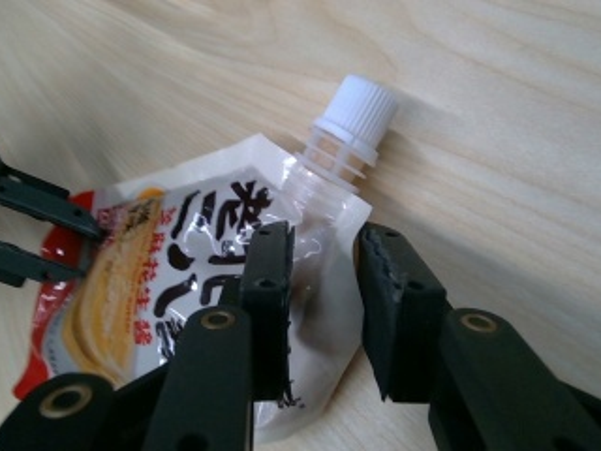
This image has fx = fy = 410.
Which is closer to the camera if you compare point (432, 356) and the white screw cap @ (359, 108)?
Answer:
point (432, 356)
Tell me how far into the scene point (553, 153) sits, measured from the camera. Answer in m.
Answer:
roughly 0.103 m
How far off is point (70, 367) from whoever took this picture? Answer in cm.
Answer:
roughly 13.9 cm
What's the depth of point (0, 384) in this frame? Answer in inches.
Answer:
roughly 7.4 in
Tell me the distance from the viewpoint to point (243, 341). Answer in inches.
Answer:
roughly 2.4 in
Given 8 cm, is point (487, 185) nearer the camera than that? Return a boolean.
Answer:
false
